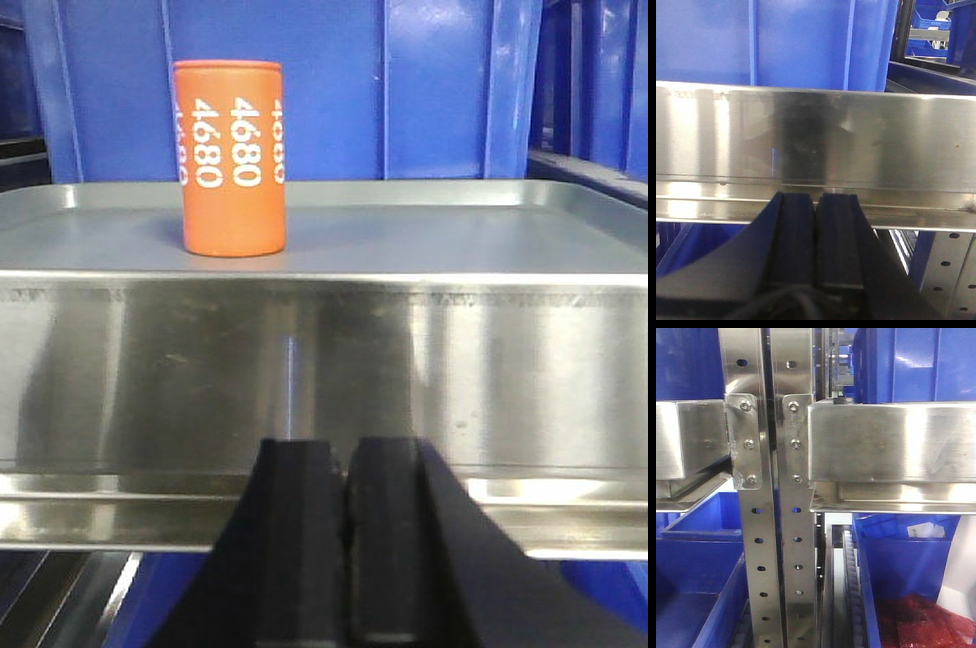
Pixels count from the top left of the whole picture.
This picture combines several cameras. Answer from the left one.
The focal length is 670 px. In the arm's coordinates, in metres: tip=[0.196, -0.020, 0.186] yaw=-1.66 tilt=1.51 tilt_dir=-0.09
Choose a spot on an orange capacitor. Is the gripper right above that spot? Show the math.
Orange capacitor: at (231, 154)
Going straight down, the gripper lands at: (338, 467)
Gap right in the picture ≈ -0.041 m
Gap up in the picture ≈ 0.180 m
Picture right, in the arm's axes = (cos(yaw), sin(yaw)) = (cos(-1.66), sin(-1.66)) = (-0.089, -0.996)
Picture up, in the arm's axes = (-sin(yaw), cos(yaw)) = (0.996, -0.089)
Move = gap right × picture right + gap up × picture up = -0.041 × (-0.089, -0.996) + 0.180 × (0.996, -0.089) = (0.183, 0.025) m
Target = tip + move = (0.196, -0.020) + (0.183, 0.025) = (0.379, 0.005) m
Distance to move = √(0.183² + 0.025²) = 0.185 m
Lined up (within 0.02 m)? 0.185 ≥ 0.02, so no
